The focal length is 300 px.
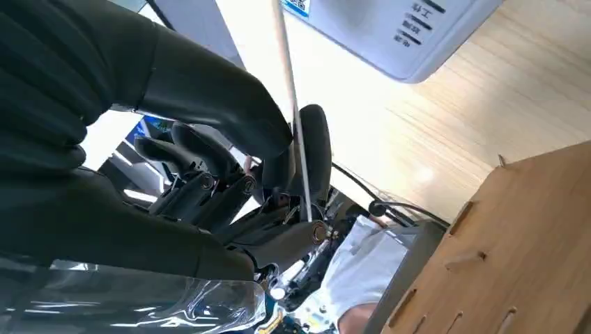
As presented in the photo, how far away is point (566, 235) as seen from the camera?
0.335 feet

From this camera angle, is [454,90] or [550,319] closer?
[550,319]

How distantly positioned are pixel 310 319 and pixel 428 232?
1.808 m

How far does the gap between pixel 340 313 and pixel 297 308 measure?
111.1cm

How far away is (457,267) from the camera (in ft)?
0.487

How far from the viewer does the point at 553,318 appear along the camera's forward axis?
0.285 feet

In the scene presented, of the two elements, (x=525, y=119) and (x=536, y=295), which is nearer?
(x=536, y=295)

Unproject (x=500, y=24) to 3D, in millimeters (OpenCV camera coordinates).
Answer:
(73, -52, 107)

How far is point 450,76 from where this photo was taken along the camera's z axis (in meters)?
0.145

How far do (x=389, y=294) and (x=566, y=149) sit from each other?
0.747 ft

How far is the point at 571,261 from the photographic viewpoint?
9.4 centimetres

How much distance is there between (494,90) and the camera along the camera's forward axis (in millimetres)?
135

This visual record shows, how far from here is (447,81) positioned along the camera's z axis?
14.9 centimetres

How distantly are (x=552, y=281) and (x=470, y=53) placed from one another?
91 millimetres

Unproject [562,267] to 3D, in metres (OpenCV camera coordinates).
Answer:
(0.085, 0.031, 0.095)

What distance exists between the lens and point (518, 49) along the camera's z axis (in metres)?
0.110

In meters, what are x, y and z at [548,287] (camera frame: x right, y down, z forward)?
(0.080, 0.038, 0.095)

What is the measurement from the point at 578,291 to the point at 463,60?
95 mm

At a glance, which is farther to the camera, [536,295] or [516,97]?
[516,97]

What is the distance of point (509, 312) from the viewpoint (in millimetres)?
102
